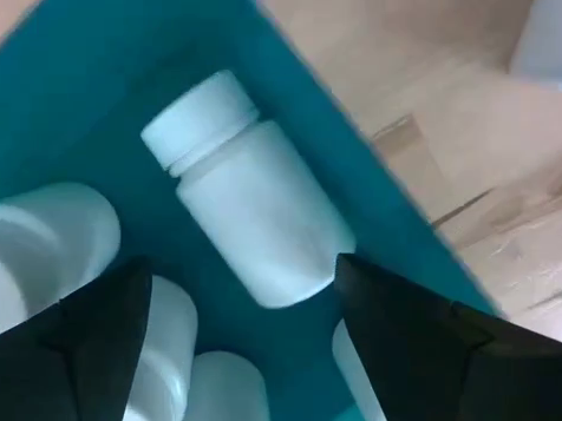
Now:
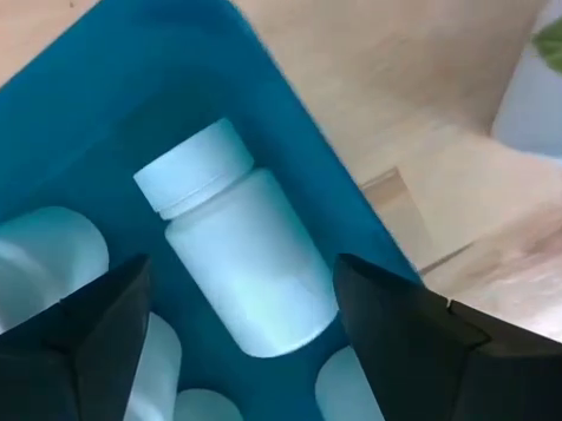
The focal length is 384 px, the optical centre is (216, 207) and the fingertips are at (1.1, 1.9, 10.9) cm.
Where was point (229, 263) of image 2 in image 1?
[238, 213]
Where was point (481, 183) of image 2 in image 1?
[500, 124]
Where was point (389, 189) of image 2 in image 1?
[402, 136]
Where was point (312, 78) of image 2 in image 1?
[320, 26]
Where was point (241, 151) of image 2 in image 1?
[244, 102]
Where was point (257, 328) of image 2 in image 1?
[270, 279]
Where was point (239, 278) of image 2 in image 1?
[249, 229]
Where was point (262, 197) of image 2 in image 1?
[269, 148]
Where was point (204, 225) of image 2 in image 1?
[212, 177]
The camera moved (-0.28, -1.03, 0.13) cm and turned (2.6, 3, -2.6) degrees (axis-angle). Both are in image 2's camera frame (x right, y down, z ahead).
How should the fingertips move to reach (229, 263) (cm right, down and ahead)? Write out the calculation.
Match in image 1: (238, 213)
Lens distortion: small
Without the rotation = (238, 213) rotated by (-2.6, -3, 2.6) degrees = (217, 231)
Parallax in y = 231 - 263 = -32 px
Pixels from centre = 231 - 207 = 24 px
Depth = (focal length * move down - pixels from centre * move ahead) / parallax = (384 * (-1.03) - 24 * 0.13) / (-32) = (-395.52 - 3.12) / (-32) = -398.64 / (-32) = 12.5 cm
Right of the camera = (x - centre x) * depth / focal length = (229 - 216) * 12.5 / 384 = 0.4 cm
Down from the camera = (y - centre y) * depth / focal length = (263 - 207) * 12.5 / 384 = 1.8 cm
Offset = (right, down, depth) - fingertips = (0.4, 1.8, 12.5) - (1.1, 1.9, 10.9) = (-0.7, -0.1, 1.6) cm
Between the fingers? maybe
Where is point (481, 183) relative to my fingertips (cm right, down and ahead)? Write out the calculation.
Match in image 1: (500, 124)
Lens distortion: small
Without the rotation = (500, 124) rotated by (-2.6, -3, 2.6) degrees = (471, 157)
Parallax in y = 157 - 183 = -26 px
Pixels from centre = 157 - 207 = -50 px
Depth = (focal length * move down - pixels from centre * move ahead) / parallax = (384 * (-1.03) - (-50) * 0.13) / (-26) = (-395.52 - (-6.5)) / (-26) = -389.02 / (-26) = 15.0 cm
Right of the camera ≈ 10.5 cm
Down from the camera ≈ -1.0 cm
Offset = (right, down, depth) - fingertips = (10.5, -1.0, 15.0) - (1.1, 1.9, 10.9) = (9.4, -2.9, 4.1) cm
Between the fingers? no
